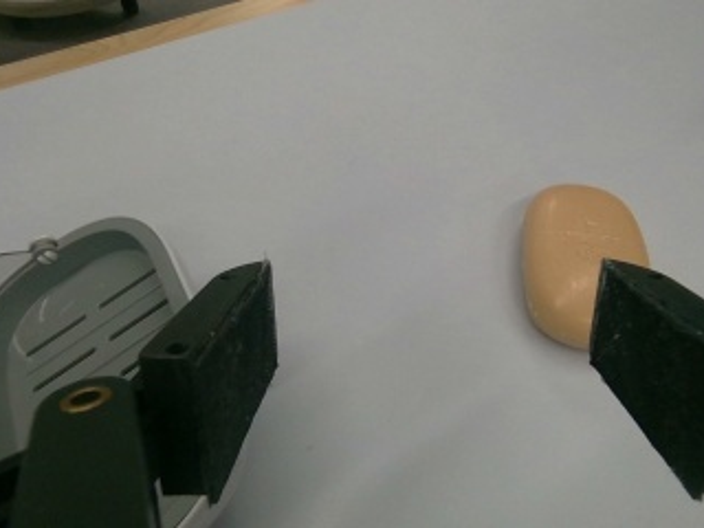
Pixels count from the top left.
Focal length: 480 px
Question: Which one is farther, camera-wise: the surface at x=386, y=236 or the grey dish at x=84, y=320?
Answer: The surface at x=386, y=236

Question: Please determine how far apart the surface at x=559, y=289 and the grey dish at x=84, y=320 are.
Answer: 19.2 cm

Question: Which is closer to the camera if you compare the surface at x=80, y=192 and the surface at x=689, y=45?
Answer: The surface at x=80, y=192

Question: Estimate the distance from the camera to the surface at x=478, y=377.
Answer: 20.1 cm

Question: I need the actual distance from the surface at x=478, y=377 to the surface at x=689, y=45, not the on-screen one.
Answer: 34.1 cm

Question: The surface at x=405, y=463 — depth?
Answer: 18.2 cm

